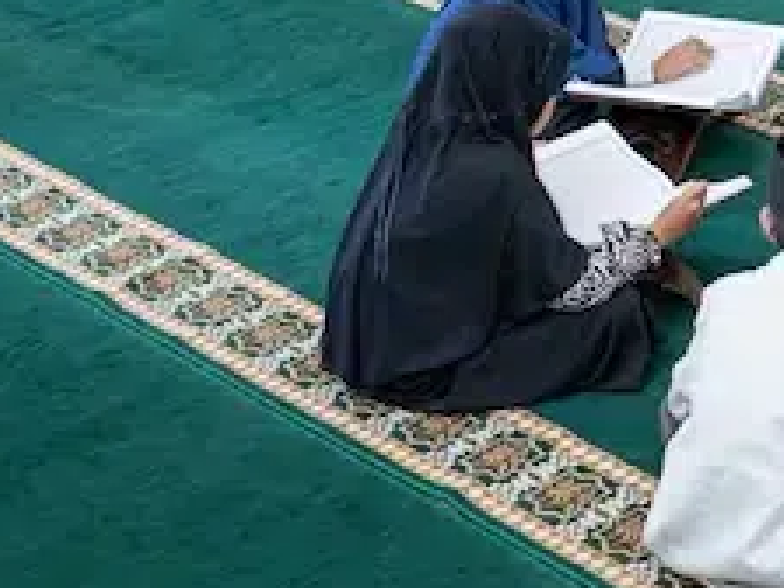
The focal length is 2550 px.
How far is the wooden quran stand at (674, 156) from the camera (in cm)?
445.7
